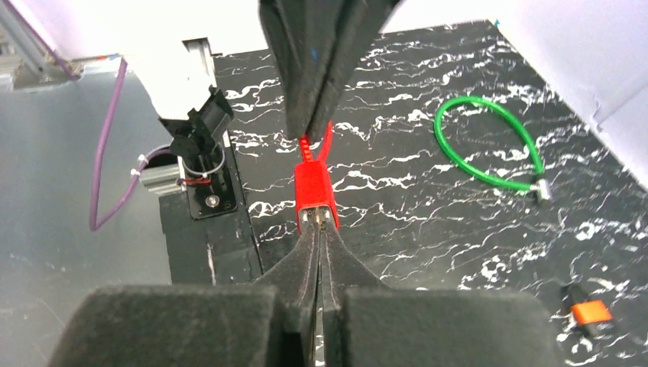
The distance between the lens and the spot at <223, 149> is 53.6 cm.
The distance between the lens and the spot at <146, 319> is 3.2 cm.
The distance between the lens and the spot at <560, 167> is 61.4 cm.
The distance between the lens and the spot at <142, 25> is 32.5 cm.
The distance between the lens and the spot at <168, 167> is 53.3 cm.
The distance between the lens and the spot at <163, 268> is 45.4 cm.
